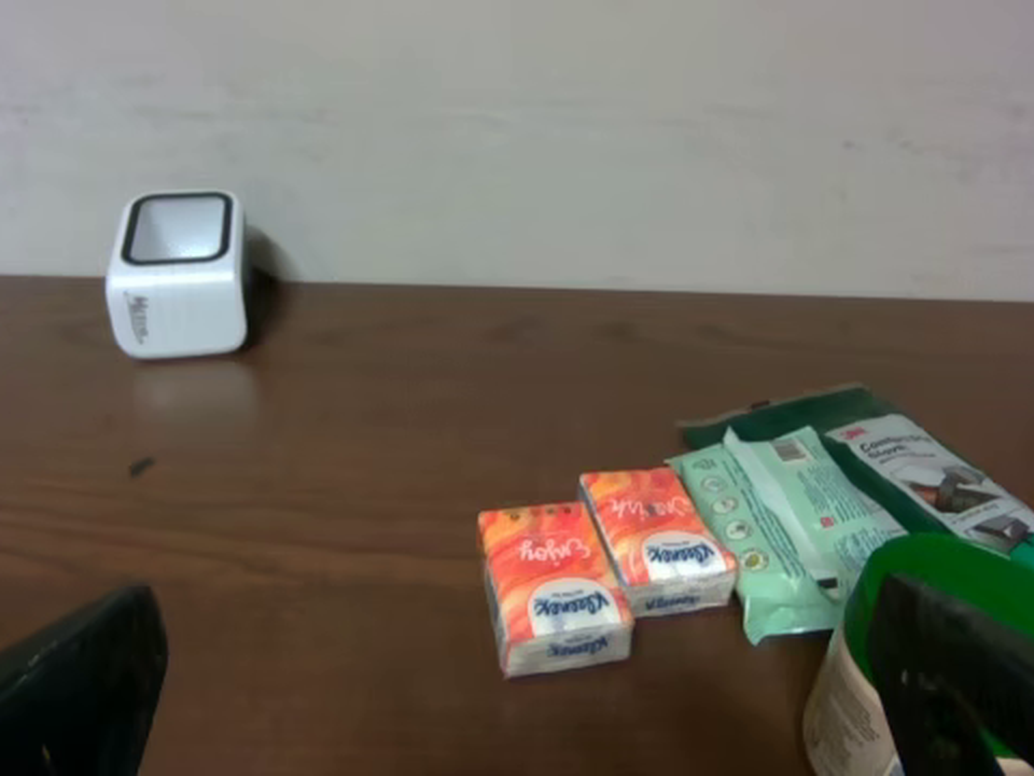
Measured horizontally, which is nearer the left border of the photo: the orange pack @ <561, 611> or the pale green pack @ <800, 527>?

the orange pack

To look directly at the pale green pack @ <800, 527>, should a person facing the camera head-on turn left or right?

left

